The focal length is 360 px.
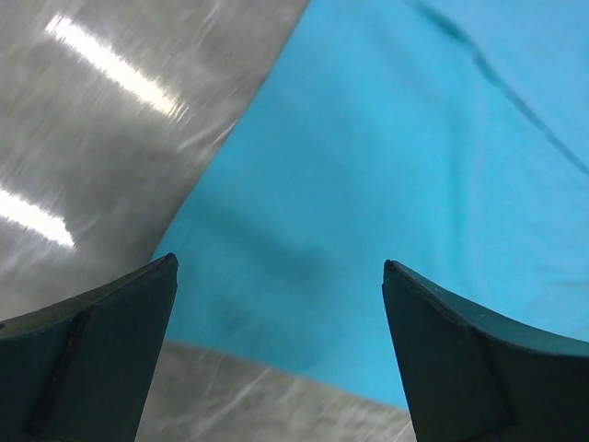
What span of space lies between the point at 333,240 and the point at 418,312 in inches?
4.34

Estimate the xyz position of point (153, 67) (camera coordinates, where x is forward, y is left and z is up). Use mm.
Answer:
(159, 62, 69)

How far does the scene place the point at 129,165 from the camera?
0.16m

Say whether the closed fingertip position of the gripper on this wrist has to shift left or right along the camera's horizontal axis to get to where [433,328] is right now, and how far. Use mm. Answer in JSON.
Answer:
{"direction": "right", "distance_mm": 43}

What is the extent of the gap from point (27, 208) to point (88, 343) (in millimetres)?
97

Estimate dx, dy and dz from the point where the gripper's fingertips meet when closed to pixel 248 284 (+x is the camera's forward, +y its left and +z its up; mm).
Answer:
(50, 18, -16)

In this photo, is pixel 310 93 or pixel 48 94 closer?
pixel 48 94

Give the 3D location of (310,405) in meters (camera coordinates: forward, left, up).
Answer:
(0.235, -0.011, -0.120)

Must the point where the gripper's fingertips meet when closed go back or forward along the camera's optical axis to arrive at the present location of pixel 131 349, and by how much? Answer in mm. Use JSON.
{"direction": "back", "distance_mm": 41}

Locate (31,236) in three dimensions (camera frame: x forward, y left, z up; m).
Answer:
(0.154, 0.113, -0.006)

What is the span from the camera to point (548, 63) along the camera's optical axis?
0.26 meters

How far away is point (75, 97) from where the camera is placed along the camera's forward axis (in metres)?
0.15

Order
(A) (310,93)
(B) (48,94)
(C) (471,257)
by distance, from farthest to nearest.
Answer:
(C) (471,257) → (A) (310,93) → (B) (48,94)

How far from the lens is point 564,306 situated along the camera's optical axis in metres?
0.33

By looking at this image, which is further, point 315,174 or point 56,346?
point 315,174

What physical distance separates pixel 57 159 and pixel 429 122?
20.2cm

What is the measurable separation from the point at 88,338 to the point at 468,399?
0.09m

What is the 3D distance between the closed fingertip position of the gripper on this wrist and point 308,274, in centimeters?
6.7

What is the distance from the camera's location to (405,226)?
23.4cm

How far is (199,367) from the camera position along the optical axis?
19.8cm

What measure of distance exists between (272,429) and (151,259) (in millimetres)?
137

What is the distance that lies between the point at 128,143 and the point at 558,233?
33.3 centimetres

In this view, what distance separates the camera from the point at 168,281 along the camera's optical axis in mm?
140

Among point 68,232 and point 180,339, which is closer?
point 68,232

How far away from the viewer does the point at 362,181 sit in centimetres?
21.4

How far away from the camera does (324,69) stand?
7.46 inches

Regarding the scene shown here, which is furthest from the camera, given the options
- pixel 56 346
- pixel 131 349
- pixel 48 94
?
pixel 48 94
